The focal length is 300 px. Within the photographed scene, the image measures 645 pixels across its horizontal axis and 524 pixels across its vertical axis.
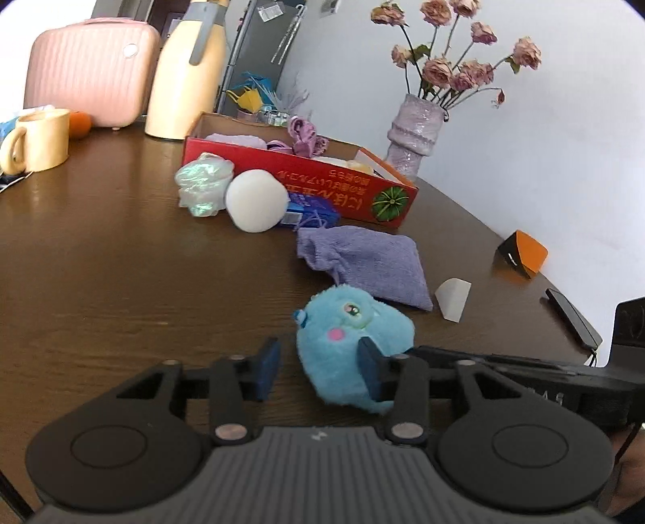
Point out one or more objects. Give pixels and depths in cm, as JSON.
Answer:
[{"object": "white ball", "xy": [255, 201], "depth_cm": 28.3}, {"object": "purple drawstring pouch", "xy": [362, 262], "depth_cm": 27.3}, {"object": "blue plush toy", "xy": [347, 342], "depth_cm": 16.3}, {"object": "white wedge sponge", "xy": [453, 298], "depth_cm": 28.6}, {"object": "purple vase", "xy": [415, 133], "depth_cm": 70.5}, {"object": "orange-black box", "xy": [522, 254], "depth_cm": 56.0}]

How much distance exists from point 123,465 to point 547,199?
835 mm

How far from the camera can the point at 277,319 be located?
21.8cm

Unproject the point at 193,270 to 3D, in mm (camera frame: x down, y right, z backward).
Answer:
(0, -103, -229)

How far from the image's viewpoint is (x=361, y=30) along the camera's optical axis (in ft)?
4.445

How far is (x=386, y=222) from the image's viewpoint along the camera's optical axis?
0.441 m

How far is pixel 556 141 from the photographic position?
1.740 feet

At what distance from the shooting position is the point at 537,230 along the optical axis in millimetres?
612

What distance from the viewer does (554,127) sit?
1.738ft

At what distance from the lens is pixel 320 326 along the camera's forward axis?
0.173 meters

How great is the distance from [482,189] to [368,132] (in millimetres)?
748

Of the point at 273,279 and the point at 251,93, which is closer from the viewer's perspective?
the point at 273,279

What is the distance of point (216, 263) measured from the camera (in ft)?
0.811

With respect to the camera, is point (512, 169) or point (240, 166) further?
point (512, 169)

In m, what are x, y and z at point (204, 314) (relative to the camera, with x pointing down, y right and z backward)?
(0.030, -0.081, -0.197)

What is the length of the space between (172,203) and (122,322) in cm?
18.2

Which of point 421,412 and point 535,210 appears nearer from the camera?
point 421,412

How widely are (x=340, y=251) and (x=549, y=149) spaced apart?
693 mm
